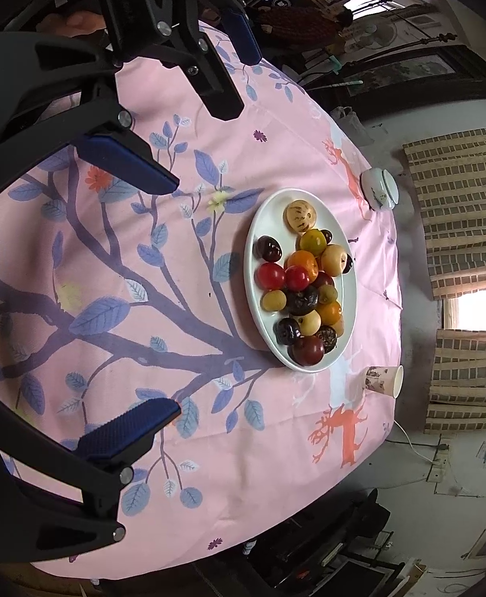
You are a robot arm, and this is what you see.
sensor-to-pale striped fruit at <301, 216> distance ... 30.7 centimetres
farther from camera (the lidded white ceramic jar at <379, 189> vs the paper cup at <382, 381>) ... the lidded white ceramic jar
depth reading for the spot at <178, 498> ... 18.8 centimetres
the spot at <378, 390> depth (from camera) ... 44.1 centimetres
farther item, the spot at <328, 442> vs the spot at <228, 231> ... the spot at <328, 442>
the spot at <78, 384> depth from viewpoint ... 15.6 centimetres
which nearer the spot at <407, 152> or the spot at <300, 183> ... the spot at <300, 183>
